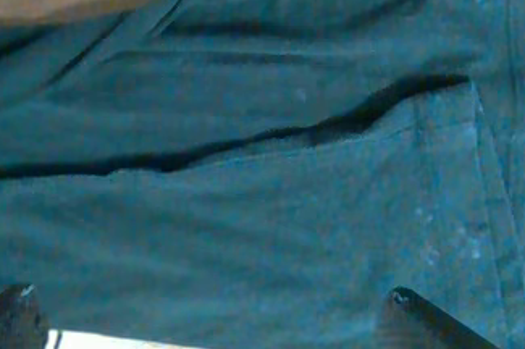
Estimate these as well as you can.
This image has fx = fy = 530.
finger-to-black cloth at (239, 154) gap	7 in
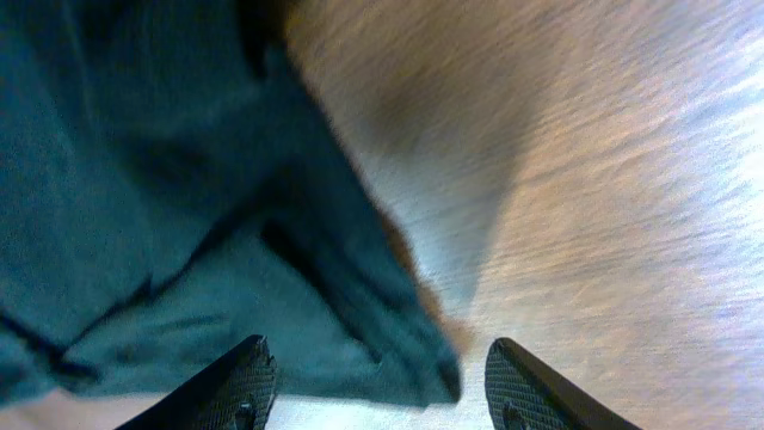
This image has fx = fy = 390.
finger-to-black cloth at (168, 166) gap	3 in
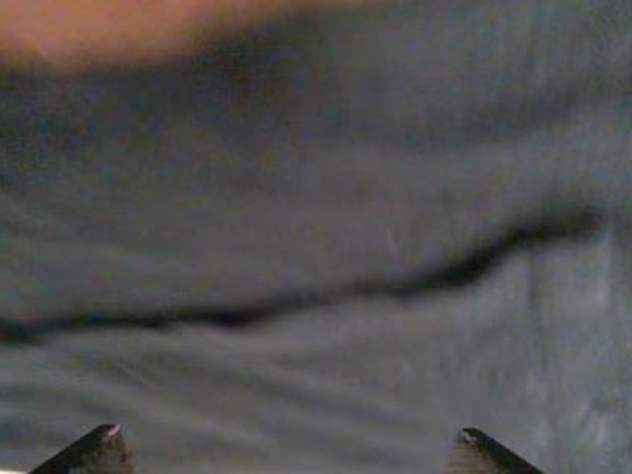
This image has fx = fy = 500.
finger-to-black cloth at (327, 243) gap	6 in
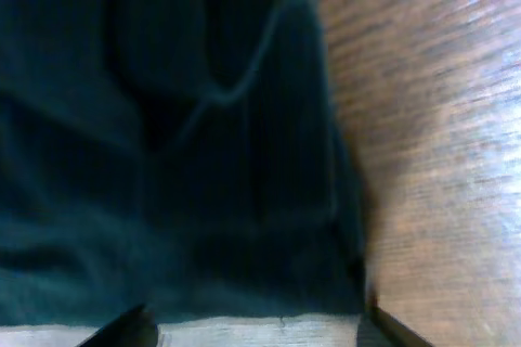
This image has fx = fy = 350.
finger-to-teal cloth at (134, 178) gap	2 in
